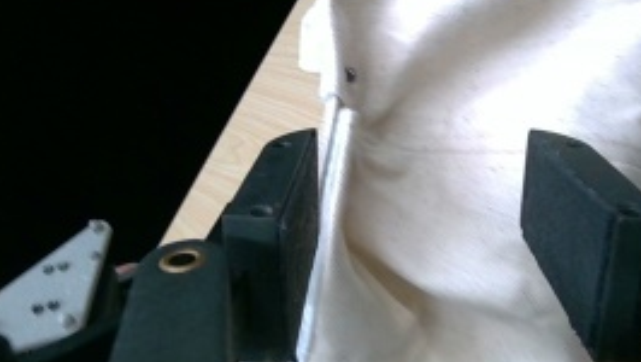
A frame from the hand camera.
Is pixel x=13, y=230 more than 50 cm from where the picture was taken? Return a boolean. True
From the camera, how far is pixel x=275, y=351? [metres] It's about 0.082 m away.
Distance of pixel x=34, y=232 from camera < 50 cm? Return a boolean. False
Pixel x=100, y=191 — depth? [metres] Roughly 1.125 m from the viewpoint.
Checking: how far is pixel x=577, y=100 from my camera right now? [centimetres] Approximately 14.4 cm.
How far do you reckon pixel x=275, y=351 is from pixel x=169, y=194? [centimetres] Estimated: 118.7 cm.
